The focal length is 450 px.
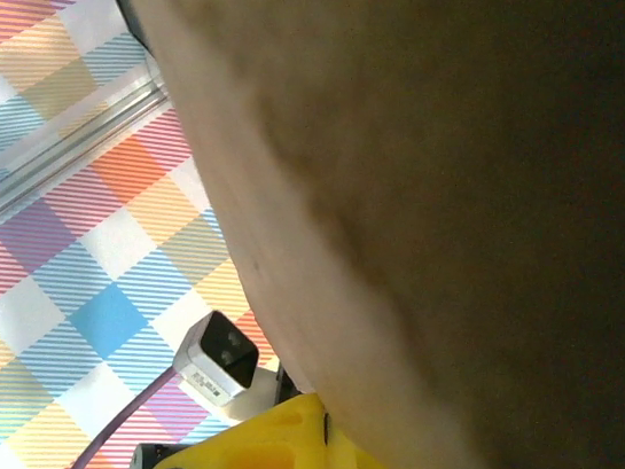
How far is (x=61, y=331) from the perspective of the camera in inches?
27.05

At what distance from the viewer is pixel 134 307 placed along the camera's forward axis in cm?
71.3

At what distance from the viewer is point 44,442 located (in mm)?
659

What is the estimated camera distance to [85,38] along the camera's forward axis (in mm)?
555

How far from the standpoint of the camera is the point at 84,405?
26.66 inches

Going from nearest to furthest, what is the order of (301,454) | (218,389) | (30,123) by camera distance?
1. (301,454)
2. (218,389)
3. (30,123)

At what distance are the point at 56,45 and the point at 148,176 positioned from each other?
25.3 cm

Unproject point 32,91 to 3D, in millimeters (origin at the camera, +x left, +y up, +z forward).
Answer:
(349, 179, 566)

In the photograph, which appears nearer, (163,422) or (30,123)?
(30,123)

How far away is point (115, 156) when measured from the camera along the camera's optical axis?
2.442 feet

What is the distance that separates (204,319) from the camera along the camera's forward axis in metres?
0.27

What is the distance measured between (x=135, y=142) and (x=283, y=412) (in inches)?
29.75

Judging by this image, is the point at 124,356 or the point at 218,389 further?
the point at 124,356

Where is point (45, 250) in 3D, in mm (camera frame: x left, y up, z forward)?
(416, -25, 701)

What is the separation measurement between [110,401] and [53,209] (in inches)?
12.39

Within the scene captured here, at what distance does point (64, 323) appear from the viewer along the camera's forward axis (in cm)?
69.0

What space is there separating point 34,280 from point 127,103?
314 millimetres

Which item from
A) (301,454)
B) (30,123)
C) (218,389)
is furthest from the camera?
(30,123)

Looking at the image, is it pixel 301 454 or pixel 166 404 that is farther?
pixel 166 404

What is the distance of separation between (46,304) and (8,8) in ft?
1.39

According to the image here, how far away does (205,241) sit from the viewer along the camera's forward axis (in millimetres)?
752

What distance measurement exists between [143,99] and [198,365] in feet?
2.02

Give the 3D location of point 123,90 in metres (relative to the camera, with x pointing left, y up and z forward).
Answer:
(0.294, 0.224, 0.706)
